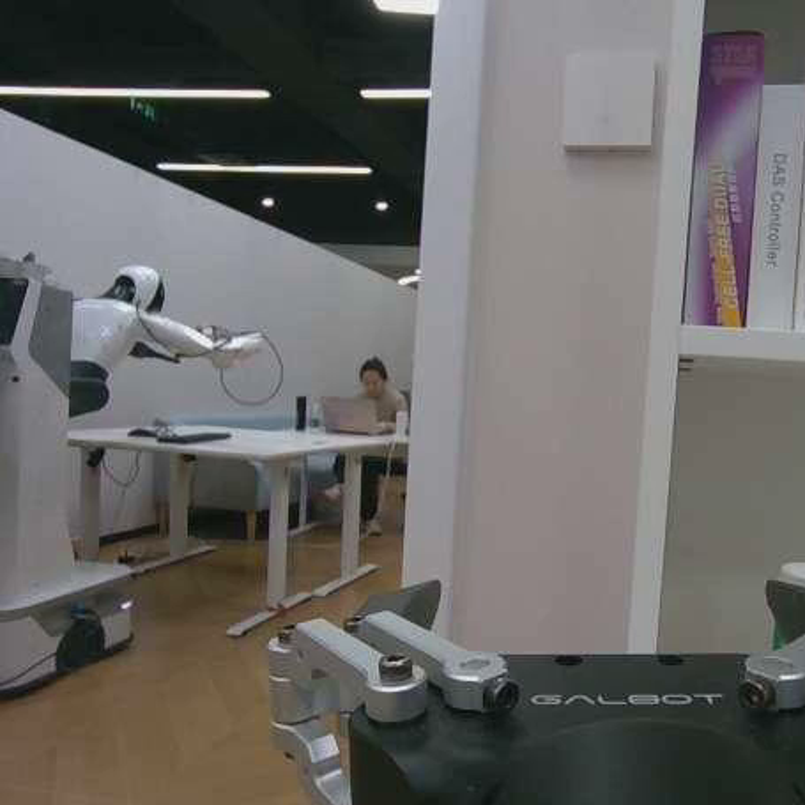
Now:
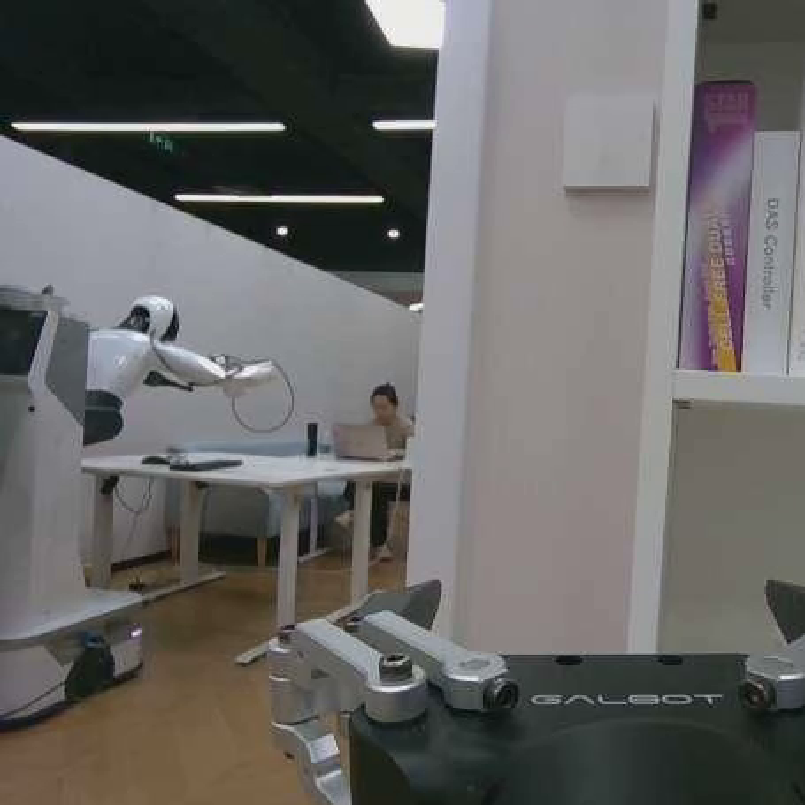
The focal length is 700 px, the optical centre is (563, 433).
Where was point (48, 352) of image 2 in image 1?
[31, 322]
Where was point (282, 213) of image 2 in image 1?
[268, 183]
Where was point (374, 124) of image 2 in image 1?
[361, 92]
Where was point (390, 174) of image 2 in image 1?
[377, 145]
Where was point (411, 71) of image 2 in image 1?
[399, 37]
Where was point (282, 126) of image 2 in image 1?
[267, 93]
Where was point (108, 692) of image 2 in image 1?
[99, 664]
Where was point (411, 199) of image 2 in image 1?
[399, 170]
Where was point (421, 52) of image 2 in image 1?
[414, 17]
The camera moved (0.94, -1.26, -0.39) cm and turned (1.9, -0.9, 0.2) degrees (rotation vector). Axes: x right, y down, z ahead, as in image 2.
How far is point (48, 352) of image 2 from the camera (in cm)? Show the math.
Same point in image 1: (31, 322)
Lens distortion: small
Corrected for the turn = (31, 322) rotated by (-1.9, 0.9, -0.2) degrees = (50, 349)
Disparity in y = 349 − 352 = -3 px, too small to triangulate
Estimated depth ≈ 206.2 cm
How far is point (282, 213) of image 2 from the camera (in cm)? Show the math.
Same point in image 1: (268, 183)
Lens distortion: small
Corrected for the turn = (268, 183) rotated by (-1.9, 0.9, -0.2) degrees = (283, 211)
Disparity in y = 211 − 213 = -2 px, too small to triangulate
Estimated depth ≈ 604.9 cm
